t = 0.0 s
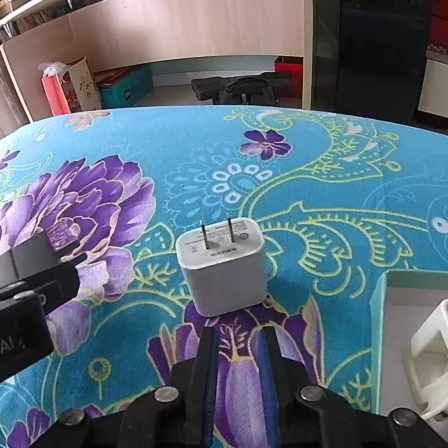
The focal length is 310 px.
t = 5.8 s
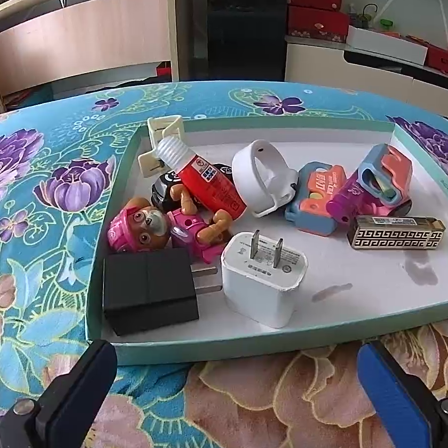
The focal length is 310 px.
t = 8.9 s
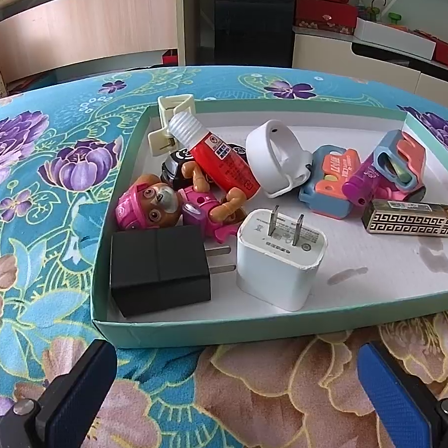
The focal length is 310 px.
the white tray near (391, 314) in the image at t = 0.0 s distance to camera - 0.15 m.
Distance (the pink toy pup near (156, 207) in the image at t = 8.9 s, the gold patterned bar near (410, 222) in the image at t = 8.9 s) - 0.17 m.
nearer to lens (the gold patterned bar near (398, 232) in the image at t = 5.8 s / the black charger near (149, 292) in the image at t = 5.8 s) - The black charger.
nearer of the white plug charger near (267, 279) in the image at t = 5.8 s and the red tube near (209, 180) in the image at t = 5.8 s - The white plug charger.
